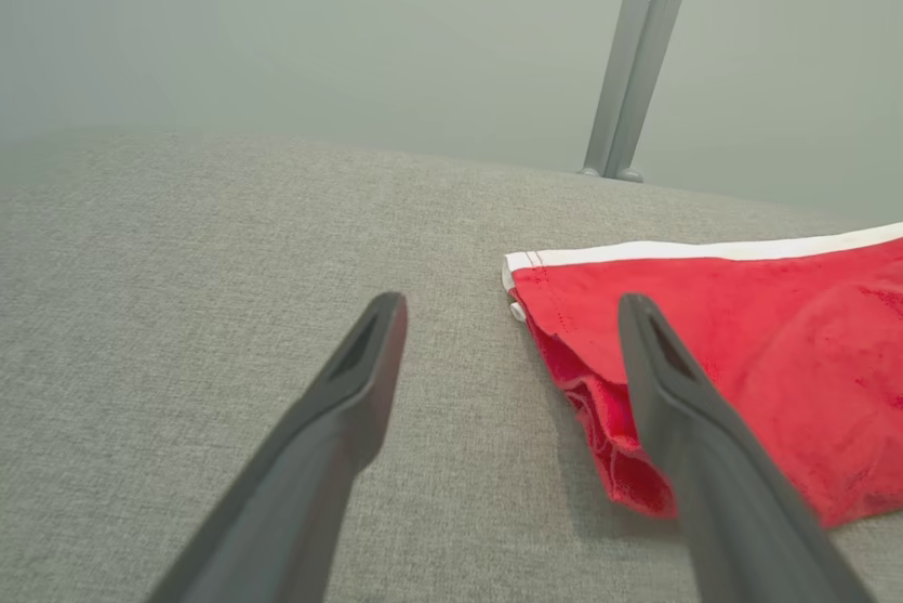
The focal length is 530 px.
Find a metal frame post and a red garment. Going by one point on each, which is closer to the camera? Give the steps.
Metal frame post: at (623, 95), depth ≈ 69.6 cm
Red garment: at (892, 344), depth ≈ 23.7 cm
Depths: 23.7 < 69.6
Closer to the camera: red garment
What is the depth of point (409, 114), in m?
0.712
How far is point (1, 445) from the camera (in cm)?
17.8
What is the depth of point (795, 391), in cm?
21.7
